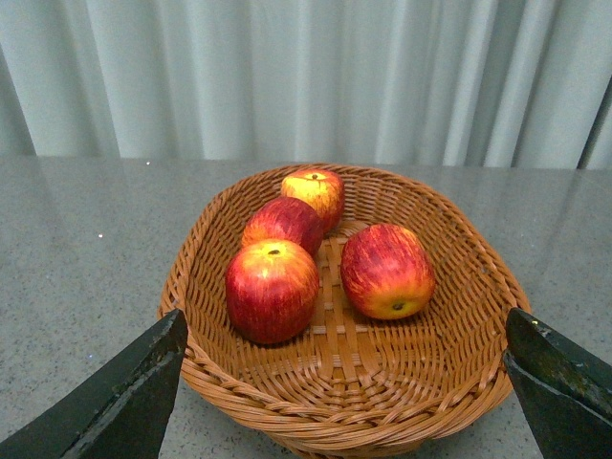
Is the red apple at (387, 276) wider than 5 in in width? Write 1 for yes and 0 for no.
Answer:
0
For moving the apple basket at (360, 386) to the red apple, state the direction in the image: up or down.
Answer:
Up
